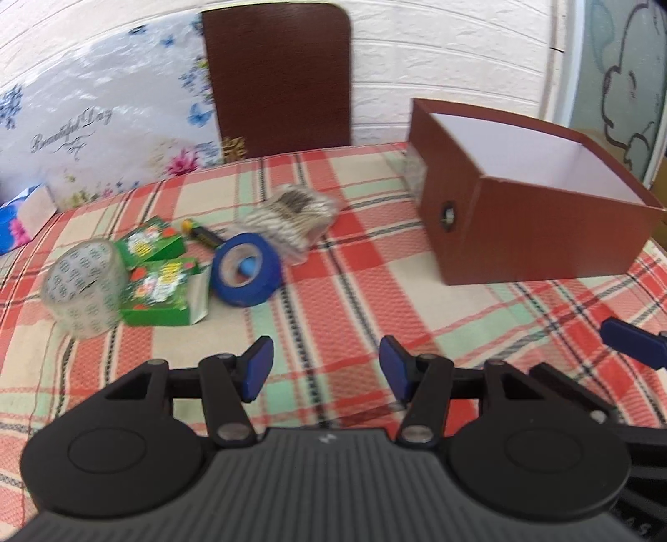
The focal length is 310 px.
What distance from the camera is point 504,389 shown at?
0.081m

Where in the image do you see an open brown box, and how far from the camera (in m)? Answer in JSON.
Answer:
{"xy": [530, 233], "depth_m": 0.202}

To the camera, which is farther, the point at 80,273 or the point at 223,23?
the point at 223,23

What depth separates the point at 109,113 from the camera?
1.077 ft

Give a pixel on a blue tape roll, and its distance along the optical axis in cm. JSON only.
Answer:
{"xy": [246, 269], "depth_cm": 24.3}

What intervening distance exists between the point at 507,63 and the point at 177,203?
2.109 feet

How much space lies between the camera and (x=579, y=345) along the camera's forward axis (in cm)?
18.6

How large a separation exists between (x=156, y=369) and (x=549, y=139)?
1.539 feet

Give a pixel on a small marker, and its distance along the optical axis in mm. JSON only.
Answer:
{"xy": [200, 232], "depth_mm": 287}

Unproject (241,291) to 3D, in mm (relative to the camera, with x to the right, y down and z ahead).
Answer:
(-62, 16, 223)

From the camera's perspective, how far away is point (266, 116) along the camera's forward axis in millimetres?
410

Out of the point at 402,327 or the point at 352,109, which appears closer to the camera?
the point at 402,327

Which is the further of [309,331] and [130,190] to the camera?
[130,190]

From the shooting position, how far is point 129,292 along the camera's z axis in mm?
215

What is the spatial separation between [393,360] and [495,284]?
0.182 m

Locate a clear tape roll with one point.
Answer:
[84,287]

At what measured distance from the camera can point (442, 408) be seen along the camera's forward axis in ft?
0.223

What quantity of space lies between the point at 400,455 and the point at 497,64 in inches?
26.20

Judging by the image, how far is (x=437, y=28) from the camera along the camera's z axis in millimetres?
382

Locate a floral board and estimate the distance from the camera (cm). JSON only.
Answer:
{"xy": [104, 129], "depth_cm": 34.0}

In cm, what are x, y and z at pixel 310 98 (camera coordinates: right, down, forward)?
(-2.1, -25.0, 40.8)

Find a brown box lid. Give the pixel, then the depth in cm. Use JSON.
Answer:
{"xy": [279, 79], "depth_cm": 37.9}

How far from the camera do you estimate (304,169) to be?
15.30 inches
